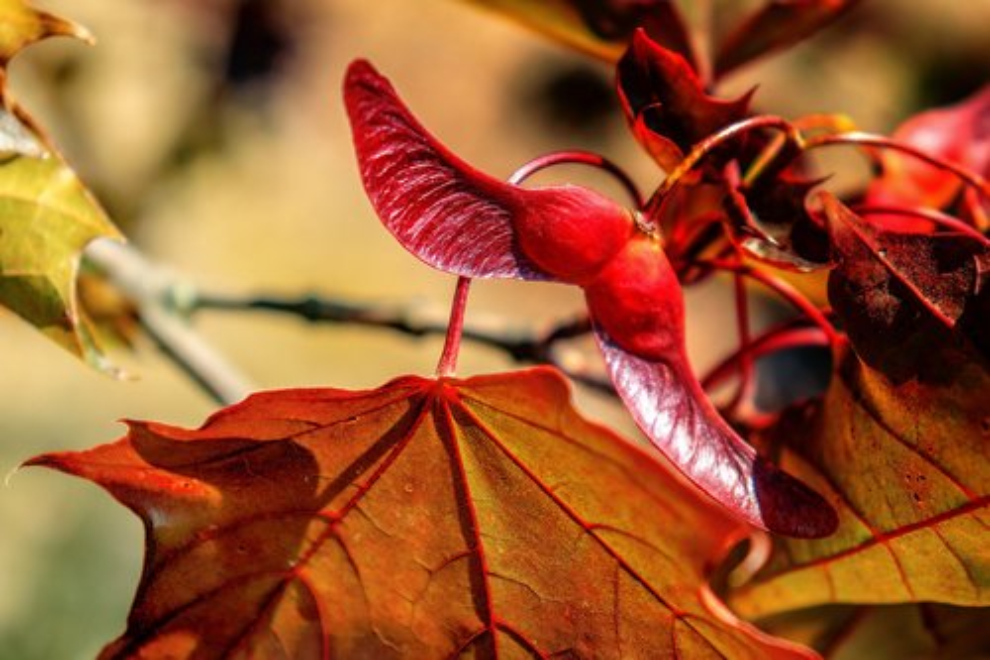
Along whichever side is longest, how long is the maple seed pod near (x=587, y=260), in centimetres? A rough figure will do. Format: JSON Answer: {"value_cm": 7}
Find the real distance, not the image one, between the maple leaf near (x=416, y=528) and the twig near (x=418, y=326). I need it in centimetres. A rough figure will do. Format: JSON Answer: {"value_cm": 13}
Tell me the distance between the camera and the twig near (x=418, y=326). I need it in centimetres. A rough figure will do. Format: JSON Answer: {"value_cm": 34}
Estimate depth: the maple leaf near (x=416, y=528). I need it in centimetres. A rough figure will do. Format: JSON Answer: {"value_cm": 21}
